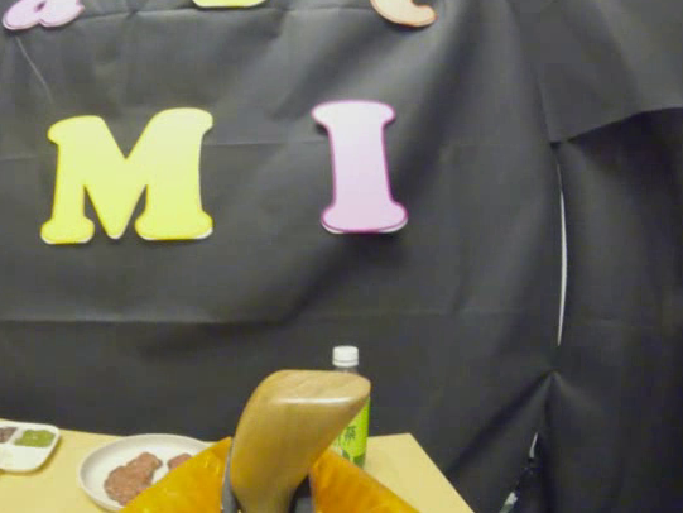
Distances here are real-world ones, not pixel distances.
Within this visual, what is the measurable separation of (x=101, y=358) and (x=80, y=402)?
0.120 meters

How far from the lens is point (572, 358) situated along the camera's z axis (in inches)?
30.78

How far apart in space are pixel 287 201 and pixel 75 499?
65.8cm

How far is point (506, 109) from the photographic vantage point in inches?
33.36

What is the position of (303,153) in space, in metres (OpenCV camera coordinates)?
(-0.067, -0.227, 0.768)

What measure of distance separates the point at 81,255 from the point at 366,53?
0.778m

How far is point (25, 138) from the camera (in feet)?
2.015

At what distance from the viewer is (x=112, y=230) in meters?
0.681

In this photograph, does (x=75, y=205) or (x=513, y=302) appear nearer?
(x=75, y=205)

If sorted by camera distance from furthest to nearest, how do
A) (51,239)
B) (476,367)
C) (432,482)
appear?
(476,367), (51,239), (432,482)

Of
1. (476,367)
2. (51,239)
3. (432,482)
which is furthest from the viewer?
(476,367)

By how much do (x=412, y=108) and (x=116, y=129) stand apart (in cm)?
61.2

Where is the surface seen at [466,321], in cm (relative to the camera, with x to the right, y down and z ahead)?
(25.9, 14.3, 79.3)

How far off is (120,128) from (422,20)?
778 mm

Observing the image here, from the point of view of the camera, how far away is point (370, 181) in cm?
78.3

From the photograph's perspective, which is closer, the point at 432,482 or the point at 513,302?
the point at 432,482

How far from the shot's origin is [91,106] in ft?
2.221

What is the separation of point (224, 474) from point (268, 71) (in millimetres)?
863

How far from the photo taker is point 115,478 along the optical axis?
0.392 meters

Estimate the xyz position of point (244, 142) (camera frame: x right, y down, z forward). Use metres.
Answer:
(-0.181, -0.256, 0.752)

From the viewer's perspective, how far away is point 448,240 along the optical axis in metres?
0.804

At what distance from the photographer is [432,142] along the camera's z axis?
81.3 cm
